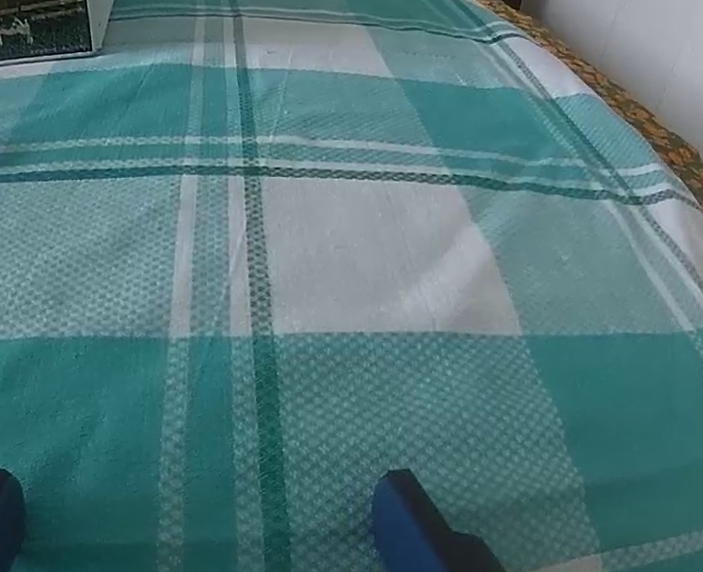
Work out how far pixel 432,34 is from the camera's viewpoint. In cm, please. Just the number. 36
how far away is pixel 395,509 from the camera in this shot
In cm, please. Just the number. 11
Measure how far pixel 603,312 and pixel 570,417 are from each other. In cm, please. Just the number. 5
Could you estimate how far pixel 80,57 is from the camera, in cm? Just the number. 26
